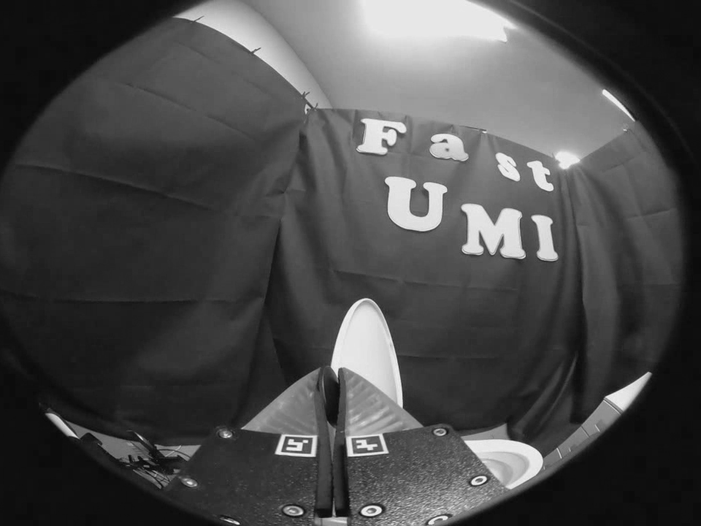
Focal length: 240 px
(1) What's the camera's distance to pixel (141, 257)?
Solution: 452 mm.
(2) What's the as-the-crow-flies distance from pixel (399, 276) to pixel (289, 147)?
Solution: 901 mm.
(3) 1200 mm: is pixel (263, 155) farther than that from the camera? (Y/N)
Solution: N.
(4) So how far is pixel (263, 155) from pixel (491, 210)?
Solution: 1159 mm.
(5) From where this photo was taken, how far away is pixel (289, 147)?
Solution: 1059 mm.
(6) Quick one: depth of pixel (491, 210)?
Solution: 1098 mm.
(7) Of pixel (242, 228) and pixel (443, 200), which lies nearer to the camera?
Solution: Pixel (242, 228).
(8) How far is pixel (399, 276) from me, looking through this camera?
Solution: 1031 mm.
